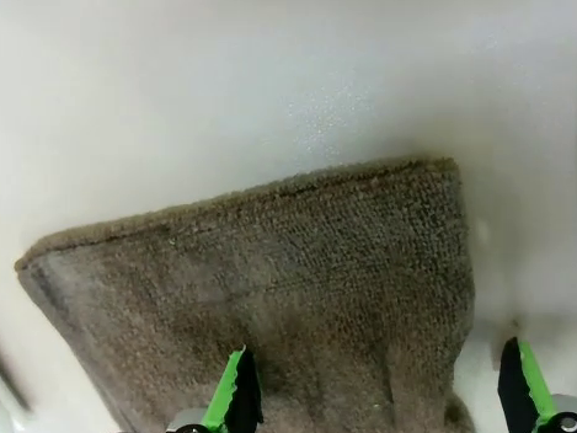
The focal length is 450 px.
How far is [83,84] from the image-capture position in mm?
132

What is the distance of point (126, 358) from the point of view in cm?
16.2

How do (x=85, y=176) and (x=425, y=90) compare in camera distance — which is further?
(x=85, y=176)

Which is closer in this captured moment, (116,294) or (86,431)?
(116,294)

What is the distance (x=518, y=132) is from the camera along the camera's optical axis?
0.111 metres

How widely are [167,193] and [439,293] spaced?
0.089 meters

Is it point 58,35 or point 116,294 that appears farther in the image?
point 116,294

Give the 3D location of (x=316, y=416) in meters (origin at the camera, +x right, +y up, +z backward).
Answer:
(0.010, -0.072, -0.151)

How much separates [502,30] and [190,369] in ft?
0.493

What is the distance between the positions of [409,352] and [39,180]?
0.143 m

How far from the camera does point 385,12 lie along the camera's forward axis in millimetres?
107

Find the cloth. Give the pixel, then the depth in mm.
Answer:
(271,277), 133 mm

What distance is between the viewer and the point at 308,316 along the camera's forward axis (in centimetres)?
13.7

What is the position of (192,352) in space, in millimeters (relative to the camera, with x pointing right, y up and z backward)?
(-34, -48, -152)

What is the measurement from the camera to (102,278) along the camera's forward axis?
147 millimetres

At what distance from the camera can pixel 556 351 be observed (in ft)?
0.434

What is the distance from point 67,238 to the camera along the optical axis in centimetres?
15.0

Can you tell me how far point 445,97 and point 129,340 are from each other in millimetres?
135
